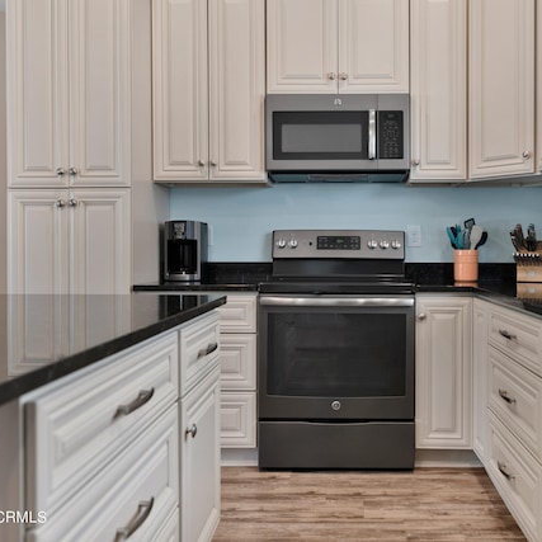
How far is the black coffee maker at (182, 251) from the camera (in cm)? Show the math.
Endpoints: (186, 219), (186, 282)
Real size ≈ 34.6 cm
Apparent size = 282 - 219 = 63 px
Focal length ≈ 470 px
Distance = focal length × real size / apparent size = 470 × 34.6 / 63 = 258.1 cm
